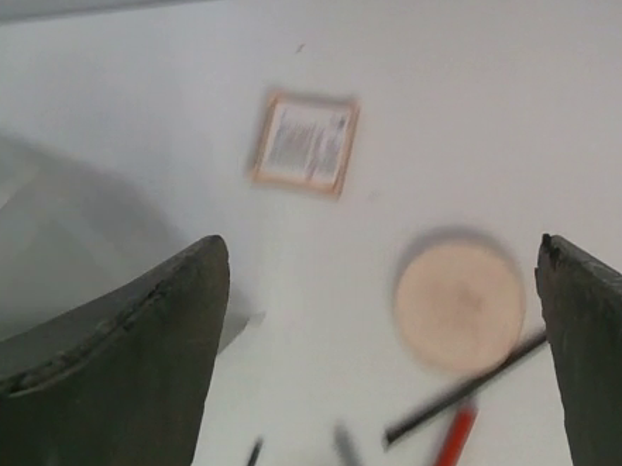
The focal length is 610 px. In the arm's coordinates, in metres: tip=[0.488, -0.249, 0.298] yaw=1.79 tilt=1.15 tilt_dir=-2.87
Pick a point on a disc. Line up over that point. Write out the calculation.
Disc: pixel (461, 301)
Going straight down, the gripper lands at: (437, 308)
Gap right in the image ≈ 0.016 m
Gap up in the image ≈ 0.004 m
Image right, in the arm's axes = (cos(yaw), sin(yaw)) = (cos(1.79), sin(1.79)) = (-0.217, 0.976)
Image up, in the arm's axes = (-sin(yaw), cos(yaw)) = (-0.976, -0.217)
Move = gap right × image right + gap up × image up = 0.016 × (-0.217, 0.976) + 0.004 × (-0.976, -0.217) = (-0.007, 0.015) m
New position = tip + move = (0.488, -0.249) + (-0.007, 0.015) = (0.481, -0.234) m
Distance to move = √((-0.007)² + 0.015²) = 0.017 m
Already lined up (within 0.02 m)? 0.017 < 0.02, so yes
